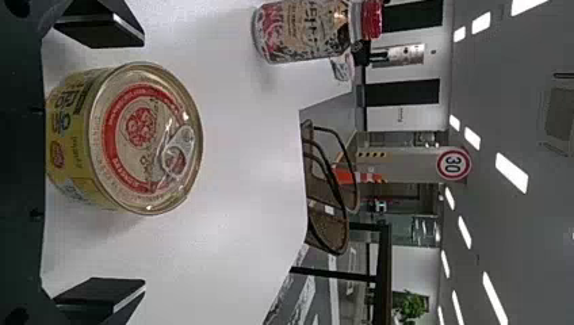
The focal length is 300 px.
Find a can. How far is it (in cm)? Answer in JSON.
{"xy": [125, 137], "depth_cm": 13.5}
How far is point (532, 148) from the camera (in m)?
3.50
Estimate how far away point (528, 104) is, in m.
3.60
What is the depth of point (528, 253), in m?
3.56
